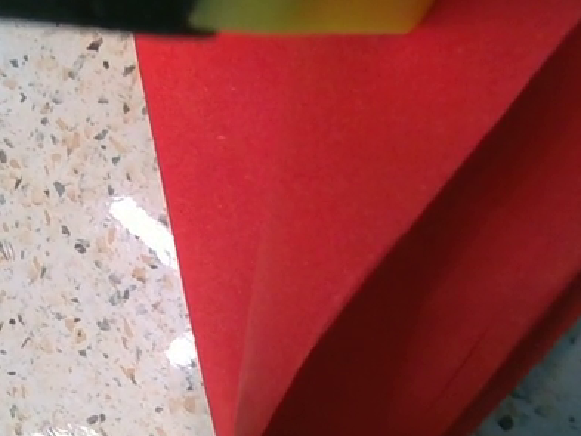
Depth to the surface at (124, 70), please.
10.5 cm
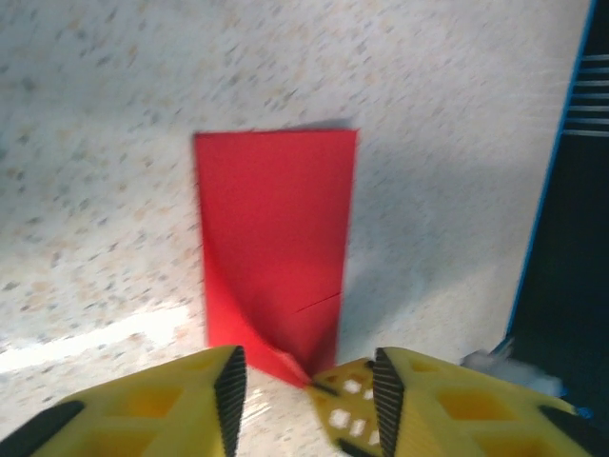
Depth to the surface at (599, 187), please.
57.1 cm
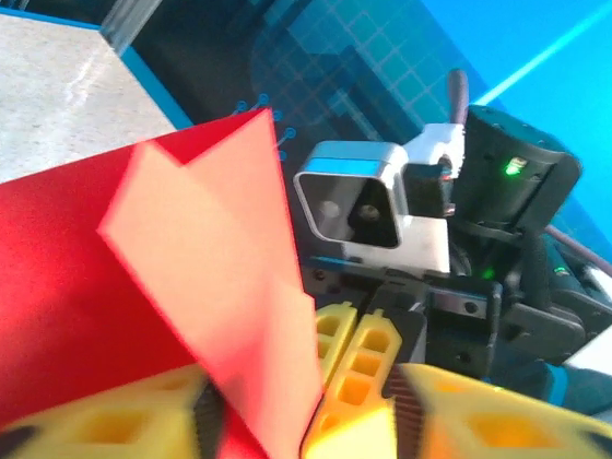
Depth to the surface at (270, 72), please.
70.7 cm
